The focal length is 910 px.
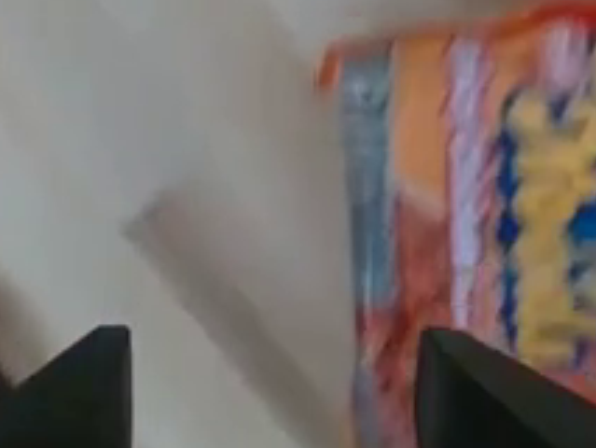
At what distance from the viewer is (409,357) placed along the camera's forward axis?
0.857 ft

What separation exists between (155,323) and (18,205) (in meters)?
0.064

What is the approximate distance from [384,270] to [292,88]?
6.8cm

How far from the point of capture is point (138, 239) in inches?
12.31

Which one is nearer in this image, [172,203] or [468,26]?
[468,26]

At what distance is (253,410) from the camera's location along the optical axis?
12.95 inches

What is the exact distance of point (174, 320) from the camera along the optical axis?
321 mm

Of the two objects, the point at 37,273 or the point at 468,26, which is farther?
the point at 37,273

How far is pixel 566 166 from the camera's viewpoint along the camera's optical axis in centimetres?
23.6

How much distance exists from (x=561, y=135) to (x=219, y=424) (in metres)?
0.166

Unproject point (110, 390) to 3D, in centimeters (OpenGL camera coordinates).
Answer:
(-1.8, -1.6, -8.8)

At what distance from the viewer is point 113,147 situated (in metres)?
0.302

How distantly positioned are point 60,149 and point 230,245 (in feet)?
0.218

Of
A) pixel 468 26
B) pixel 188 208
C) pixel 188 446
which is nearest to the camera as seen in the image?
pixel 468 26

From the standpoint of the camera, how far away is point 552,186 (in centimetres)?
23.8

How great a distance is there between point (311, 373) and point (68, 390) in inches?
9.42

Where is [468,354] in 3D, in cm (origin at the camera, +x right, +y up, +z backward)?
(1.8, -1.4, -10.1)

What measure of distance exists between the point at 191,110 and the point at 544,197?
0.114m

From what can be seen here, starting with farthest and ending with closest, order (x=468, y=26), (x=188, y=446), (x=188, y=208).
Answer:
(x=188, y=446) > (x=188, y=208) > (x=468, y=26)

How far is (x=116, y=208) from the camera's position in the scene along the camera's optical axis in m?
0.310

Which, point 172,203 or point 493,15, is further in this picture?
point 172,203

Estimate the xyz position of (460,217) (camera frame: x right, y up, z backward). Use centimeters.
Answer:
(4.2, 0.2, -24.6)

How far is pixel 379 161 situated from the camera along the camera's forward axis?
250 millimetres
